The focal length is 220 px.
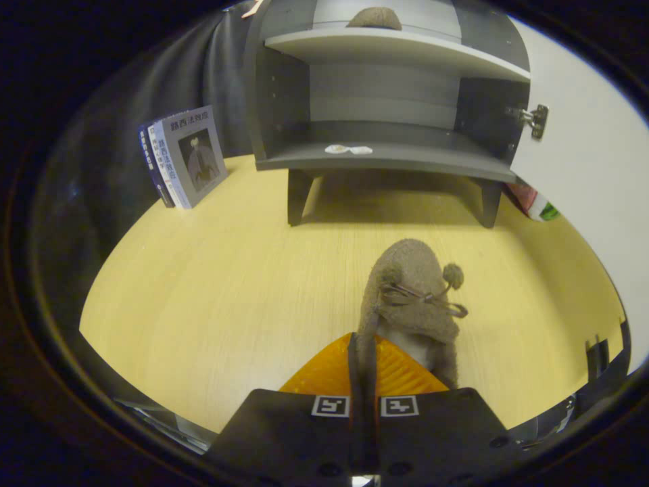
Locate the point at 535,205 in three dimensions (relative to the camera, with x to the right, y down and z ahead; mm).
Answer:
(409, -95, 283)

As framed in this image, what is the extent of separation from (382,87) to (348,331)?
0.55 meters

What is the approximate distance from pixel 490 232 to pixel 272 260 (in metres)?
0.34

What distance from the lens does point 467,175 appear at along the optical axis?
21.6cm

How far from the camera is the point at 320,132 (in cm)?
34.7

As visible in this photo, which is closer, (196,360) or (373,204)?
(196,360)

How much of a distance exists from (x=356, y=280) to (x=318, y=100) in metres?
0.47

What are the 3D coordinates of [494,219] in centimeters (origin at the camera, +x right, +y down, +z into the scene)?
(27.5, -5.0, 28.4)

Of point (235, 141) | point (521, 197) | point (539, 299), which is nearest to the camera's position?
point (539, 299)

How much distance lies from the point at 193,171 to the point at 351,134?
0.34 metres

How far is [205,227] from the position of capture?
0.36 metres

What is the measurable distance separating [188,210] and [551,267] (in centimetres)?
71.2

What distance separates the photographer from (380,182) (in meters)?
0.42

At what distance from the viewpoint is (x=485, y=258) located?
0.25 m

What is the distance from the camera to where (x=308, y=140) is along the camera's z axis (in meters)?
0.31

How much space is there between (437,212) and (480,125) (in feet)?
0.78

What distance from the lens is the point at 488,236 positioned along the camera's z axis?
0.924 ft

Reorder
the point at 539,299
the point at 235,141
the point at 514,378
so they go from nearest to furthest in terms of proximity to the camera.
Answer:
1. the point at 514,378
2. the point at 539,299
3. the point at 235,141

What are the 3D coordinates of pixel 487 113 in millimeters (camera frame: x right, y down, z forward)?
(279, -285, 253)

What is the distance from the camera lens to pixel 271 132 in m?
0.24

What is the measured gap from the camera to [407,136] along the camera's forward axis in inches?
12.27

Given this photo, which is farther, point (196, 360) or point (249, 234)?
point (249, 234)

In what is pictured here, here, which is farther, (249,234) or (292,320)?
(249,234)
